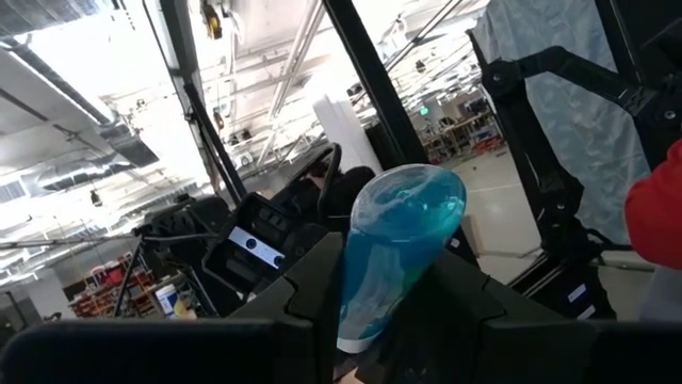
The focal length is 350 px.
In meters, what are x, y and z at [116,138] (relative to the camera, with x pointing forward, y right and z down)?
(3.506, -2.323, -0.581)

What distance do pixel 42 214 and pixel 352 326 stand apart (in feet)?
16.415

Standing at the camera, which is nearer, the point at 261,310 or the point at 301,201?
the point at 261,310

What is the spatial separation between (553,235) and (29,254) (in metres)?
5.024

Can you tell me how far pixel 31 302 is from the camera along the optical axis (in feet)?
12.496

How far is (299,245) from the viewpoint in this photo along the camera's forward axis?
0.205 m

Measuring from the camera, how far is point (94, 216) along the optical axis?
403.2 cm

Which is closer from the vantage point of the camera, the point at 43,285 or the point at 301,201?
the point at 301,201

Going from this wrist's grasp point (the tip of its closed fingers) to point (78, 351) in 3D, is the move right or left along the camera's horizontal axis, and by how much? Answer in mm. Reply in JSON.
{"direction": "left", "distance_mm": 37}

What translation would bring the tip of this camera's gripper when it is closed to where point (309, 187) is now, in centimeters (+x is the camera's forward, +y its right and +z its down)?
(13.8, -3.4, -2.5)

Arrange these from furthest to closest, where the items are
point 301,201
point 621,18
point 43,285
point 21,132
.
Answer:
1. point 43,285
2. point 21,132
3. point 621,18
4. point 301,201

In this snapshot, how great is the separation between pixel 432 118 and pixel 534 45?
2.919 meters

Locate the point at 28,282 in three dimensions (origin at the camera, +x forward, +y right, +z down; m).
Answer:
(3.853, -3.555, 0.984)

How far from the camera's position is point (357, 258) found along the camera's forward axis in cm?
8.3

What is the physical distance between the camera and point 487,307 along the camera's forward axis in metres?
0.062

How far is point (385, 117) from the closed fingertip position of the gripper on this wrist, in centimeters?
44.8

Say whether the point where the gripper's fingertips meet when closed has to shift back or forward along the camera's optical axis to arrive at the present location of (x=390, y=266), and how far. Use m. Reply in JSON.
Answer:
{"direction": "back", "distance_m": 0.030}

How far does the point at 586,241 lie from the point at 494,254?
8.428 ft

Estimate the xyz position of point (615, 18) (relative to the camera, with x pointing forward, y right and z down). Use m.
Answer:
(1.740, 1.388, -0.898)

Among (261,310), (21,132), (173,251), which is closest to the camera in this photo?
(261,310)

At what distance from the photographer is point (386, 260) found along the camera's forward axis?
0.079m

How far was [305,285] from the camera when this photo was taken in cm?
7.1

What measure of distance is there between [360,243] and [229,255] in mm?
164

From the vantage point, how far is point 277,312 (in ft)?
0.198

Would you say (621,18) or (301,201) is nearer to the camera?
(301,201)

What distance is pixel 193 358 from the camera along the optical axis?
1.39 inches

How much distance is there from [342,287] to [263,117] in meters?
4.846
